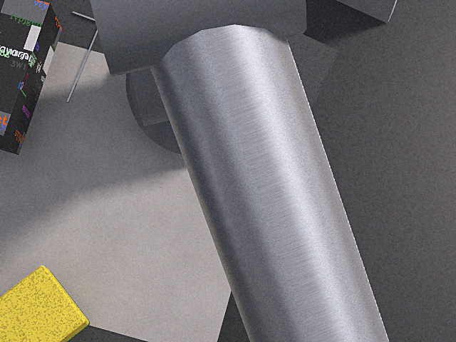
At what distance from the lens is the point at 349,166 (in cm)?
174.3

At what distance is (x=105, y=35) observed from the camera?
60.9 centimetres

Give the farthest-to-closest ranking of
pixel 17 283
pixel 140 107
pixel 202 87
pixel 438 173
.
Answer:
pixel 438 173 → pixel 17 283 → pixel 140 107 → pixel 202 87

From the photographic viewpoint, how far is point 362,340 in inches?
26.11

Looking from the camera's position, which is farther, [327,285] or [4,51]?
[4,51]

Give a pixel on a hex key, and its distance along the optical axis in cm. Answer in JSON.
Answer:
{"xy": [86, 55], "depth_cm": 115.0}

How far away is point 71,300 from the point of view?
3.546ft

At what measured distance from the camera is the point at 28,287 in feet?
3.511

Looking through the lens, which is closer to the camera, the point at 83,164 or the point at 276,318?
the point at 276,318

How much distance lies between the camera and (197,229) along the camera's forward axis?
1117mm

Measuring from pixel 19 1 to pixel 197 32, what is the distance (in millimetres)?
503

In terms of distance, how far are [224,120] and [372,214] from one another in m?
1.123

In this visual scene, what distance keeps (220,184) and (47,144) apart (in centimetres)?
52.2

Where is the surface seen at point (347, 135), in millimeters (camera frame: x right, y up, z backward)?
(175, 53, -1752)

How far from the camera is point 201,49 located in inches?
24.43

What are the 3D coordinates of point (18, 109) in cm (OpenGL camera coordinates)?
(-19.0, 5.6, -108.2)

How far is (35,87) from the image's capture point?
3.676 feet

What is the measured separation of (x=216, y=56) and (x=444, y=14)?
122.5 cm
